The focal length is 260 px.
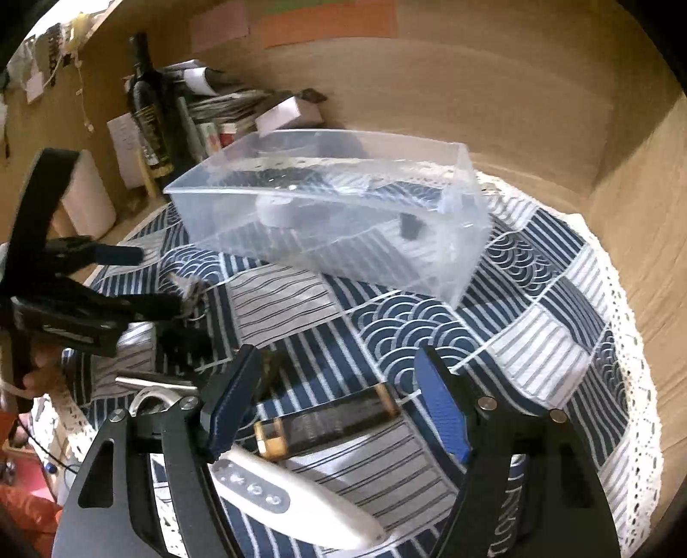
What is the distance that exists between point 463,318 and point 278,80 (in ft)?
1.364

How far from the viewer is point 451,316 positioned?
0.175m

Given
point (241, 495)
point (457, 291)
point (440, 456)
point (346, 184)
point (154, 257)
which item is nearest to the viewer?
point (241, 495)

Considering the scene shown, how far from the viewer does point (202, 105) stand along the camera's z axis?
27.5 cm

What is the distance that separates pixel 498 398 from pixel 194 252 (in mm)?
279

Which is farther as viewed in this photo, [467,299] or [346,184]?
[346,184]

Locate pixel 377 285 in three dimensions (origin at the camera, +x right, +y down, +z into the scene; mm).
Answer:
(30, 1, 196)

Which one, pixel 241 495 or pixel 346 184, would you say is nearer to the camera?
pixel 241 495

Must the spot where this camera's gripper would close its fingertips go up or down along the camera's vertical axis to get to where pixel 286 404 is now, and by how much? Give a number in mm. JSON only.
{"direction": "down", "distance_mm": 32}

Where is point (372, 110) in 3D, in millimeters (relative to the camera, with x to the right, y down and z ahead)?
(50, -245, 313)

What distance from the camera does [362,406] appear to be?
12.9 cm

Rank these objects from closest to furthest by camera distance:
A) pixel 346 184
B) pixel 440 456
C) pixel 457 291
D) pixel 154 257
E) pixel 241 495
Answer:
pixel 241 495 < pixel 440 456 < pixel 457 291 < pixel 154 257 < pixel 346 184

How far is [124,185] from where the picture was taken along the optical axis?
1.151 ft

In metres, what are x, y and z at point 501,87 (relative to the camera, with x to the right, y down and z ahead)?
(0.205, -0.246, 0.212)

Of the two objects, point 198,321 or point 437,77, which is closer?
point 198,321

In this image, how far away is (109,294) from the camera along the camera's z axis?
0.645 feet

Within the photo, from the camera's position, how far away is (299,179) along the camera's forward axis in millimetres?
318

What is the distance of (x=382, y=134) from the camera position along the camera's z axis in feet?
0.797

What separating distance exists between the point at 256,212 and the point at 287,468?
0.535ft

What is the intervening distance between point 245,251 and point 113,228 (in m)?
0.313

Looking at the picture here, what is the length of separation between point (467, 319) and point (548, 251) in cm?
14.9

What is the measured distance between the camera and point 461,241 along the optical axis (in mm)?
138

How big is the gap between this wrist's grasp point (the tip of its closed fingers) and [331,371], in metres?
0.029

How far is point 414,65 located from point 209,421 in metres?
0.391

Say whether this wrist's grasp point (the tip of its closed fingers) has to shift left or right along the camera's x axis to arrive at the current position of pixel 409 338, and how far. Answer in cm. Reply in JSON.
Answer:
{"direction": "right", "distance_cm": 4.6}

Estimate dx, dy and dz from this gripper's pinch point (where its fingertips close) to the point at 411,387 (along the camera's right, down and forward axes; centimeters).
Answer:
(4.2, 2.4, 1.4)

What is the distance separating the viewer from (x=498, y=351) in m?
0.152
